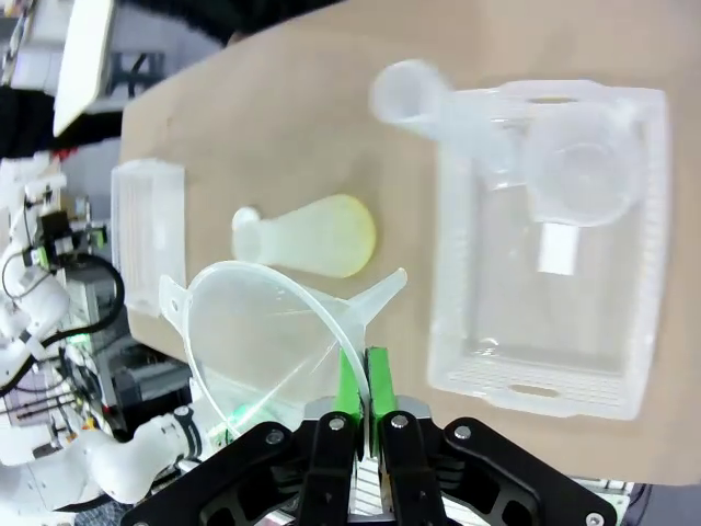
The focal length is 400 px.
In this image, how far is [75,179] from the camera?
10.849 ft

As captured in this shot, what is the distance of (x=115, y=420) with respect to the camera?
6.630 feet

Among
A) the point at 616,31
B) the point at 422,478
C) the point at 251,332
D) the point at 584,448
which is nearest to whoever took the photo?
the point at 422,478

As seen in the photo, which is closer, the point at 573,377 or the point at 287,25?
the point at 573,377

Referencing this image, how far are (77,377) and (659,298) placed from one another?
2.34m

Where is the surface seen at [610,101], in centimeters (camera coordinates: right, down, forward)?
(23.8, -15.5, 28.8)

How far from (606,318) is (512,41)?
0.32 m

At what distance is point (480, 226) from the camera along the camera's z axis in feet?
1.36

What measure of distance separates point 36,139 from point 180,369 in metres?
1.50

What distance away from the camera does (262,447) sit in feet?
0.30

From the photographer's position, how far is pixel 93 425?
1.55 metres

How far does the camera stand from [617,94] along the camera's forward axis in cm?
27.7

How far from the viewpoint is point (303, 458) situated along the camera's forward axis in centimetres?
9.3

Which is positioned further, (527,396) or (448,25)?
(448,25)

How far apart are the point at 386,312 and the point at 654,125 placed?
0.38 m

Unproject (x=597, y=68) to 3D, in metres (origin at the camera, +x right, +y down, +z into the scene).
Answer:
(0.255, -0.209, 0.319)

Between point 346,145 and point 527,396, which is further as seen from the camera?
point 346,145

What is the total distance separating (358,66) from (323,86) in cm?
5.9

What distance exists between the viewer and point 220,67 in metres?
0.61

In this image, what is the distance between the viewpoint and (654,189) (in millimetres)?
303

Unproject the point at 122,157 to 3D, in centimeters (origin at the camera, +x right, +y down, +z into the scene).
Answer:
(-58.0, -28.0, 84.9)

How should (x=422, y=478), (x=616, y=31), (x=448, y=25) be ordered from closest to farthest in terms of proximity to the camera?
(x=422, y=478) → (x=616, y=31) → (x=448, y=25)

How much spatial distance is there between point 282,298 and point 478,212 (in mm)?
306
